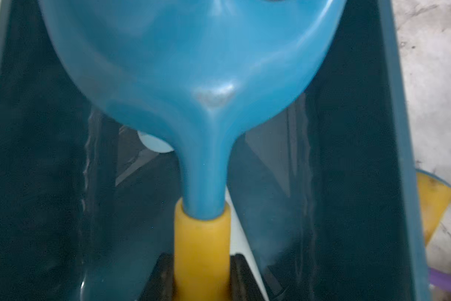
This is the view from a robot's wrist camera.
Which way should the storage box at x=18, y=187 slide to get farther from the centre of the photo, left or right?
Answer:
Left
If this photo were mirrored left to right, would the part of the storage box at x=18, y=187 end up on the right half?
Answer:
Yes
